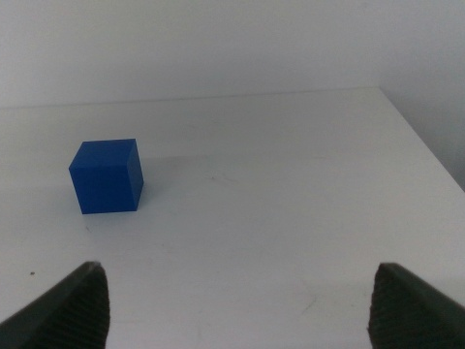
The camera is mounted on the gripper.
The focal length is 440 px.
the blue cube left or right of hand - left
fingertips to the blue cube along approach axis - 259mm
